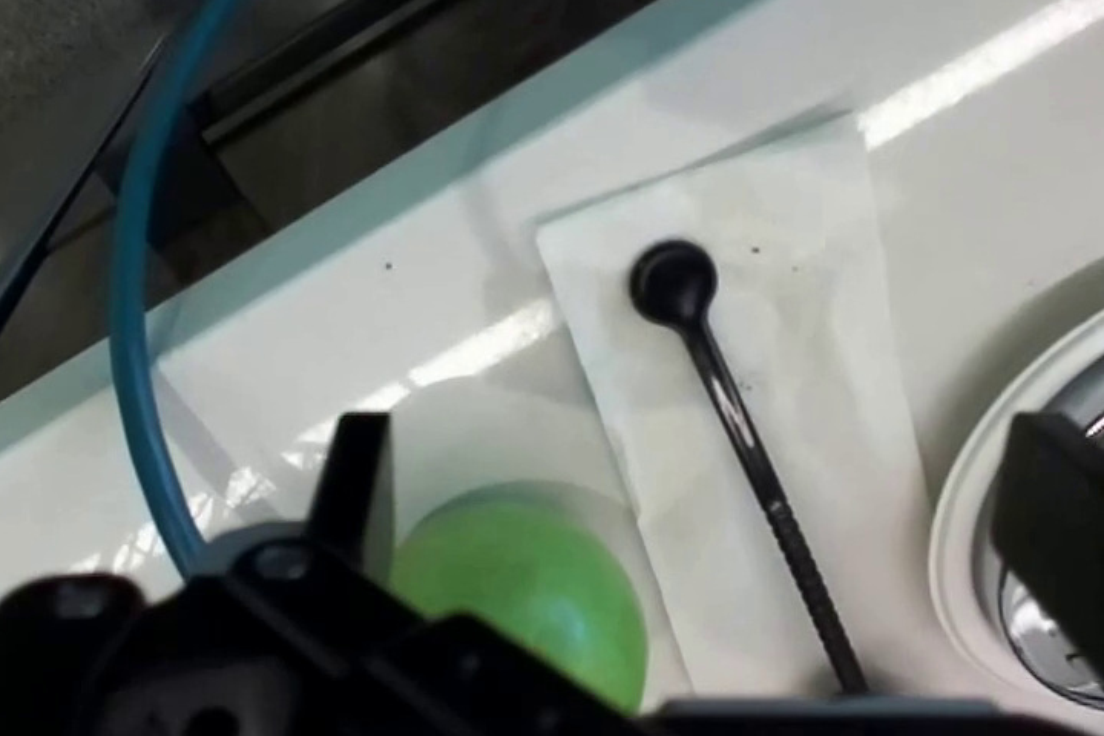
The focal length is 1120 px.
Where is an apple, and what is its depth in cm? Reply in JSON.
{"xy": [549, 597], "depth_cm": 26.0}
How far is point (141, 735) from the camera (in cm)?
10.9
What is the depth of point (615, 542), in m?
0.313
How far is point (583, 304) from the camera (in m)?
0.272
